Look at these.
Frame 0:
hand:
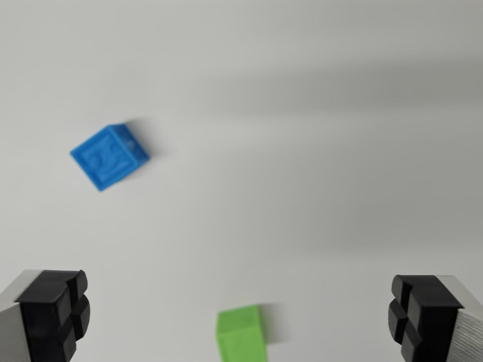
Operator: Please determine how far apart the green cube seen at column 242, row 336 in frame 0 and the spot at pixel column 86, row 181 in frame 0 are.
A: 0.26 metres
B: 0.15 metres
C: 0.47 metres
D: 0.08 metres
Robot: A
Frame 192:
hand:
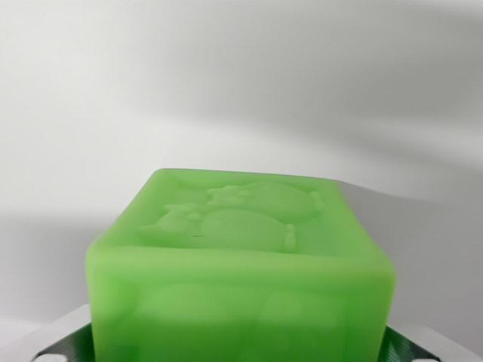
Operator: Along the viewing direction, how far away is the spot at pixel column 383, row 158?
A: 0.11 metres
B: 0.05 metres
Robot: A
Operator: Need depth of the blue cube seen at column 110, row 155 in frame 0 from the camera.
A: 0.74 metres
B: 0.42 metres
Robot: B
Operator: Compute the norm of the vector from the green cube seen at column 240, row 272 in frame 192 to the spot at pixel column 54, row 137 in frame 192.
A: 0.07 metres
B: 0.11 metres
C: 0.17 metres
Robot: A
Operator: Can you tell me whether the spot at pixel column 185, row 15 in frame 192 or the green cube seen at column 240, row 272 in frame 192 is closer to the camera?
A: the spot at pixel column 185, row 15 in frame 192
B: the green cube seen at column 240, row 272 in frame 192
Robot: B
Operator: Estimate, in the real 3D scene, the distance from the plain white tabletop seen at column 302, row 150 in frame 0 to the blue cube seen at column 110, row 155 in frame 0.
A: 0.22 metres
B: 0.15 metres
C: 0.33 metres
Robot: A
